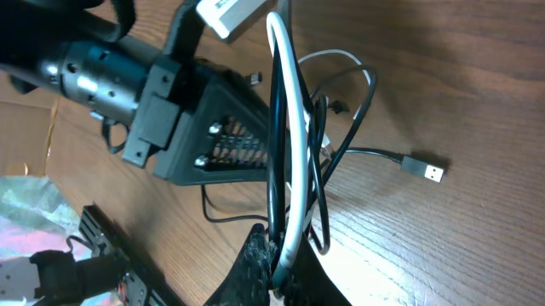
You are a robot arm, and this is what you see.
> How far from the camera would you say the surface at column 186, row 14 is?
The distance from the camera to the surface at column 186, row 14 is 15.5 cm.
> Check if the surface at column 263, row 66 is closer to camera than the surface at column 339, row 62.
No.
> Which is closer to the camera if you compare the surface at column 33, row 111 and the surface at column 491, row 225?
Of the surface at column 33, row 111 and the surface at column 491, row 225, the shallower in depth is the surface at column 491, row 225.
> How far is the surface at column 186, row 14 to the surface at column 336, row 284?
The distance from the surface at column 186, row 14 to the surface at column 336, row 284 is 27.8 cm.
> How far off is the surface at column 373, row 237 from whoever took this picture?
The camera is separated from the surface at column 373, row 237 by 26.8 cm.
> Checking: how far is the surface at column 336, row 284 from my camera right now?
Measured from the camera, the surface at column 336, row 284 is 28.5 cm away.
